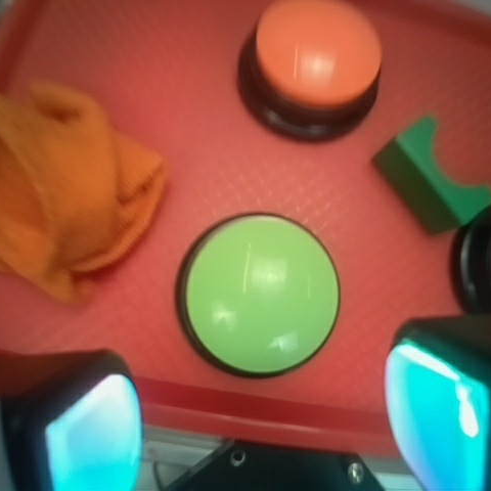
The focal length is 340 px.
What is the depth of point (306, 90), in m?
0.17
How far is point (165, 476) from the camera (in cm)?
16.2
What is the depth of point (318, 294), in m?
0.15
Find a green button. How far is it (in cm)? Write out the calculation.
Pixel: (259, 292)
Opposite edges: (257, 213), (257, 377)
Span in pixels = 377 − 213 = 164 px
Physical span ≈ 7.4 cm
Distance = focal length × physical span / span in pixels = 340 × 7.4 / 164 = 15.3 cm
